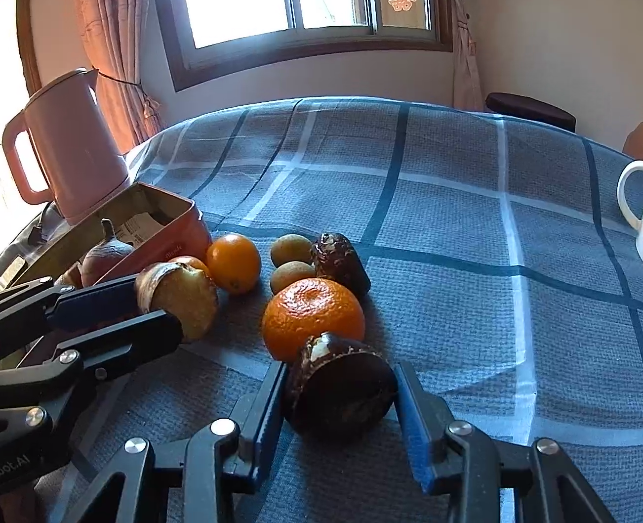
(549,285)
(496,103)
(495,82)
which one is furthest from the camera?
(495,82)

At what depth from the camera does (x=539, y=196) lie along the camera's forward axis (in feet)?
0.732

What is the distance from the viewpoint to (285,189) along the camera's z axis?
0.889 feet

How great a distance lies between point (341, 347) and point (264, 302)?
0.091 meters

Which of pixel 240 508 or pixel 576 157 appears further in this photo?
pixel 576 157

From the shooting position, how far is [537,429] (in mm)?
91

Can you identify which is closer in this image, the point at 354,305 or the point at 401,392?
the point at 401,392

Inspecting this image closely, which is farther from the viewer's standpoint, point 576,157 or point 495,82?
point 495,82

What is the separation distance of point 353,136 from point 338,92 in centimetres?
129.6

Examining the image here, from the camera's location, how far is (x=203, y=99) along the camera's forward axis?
101.4cm

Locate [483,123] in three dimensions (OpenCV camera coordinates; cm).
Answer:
(16.1, -14.5, 25.5)

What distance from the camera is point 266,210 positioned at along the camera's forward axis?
25.4 cm

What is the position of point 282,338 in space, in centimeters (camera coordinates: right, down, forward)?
(-1.7, 3.2, 12.3)

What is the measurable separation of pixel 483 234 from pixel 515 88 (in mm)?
2316

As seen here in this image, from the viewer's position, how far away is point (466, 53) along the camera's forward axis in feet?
5.195

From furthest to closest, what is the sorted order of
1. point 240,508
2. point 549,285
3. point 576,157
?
point 576,157 → point 549,285 → point 240,508

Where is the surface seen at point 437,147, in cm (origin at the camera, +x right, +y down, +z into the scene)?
(11.1, -11.5, 26.8)

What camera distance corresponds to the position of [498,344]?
0.429ft

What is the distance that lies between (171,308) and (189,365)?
4.6 cm

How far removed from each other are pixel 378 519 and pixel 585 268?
0.212 metres

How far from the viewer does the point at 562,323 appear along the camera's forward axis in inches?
5.19

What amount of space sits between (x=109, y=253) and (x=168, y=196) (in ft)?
0.239

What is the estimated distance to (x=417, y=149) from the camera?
274 mm
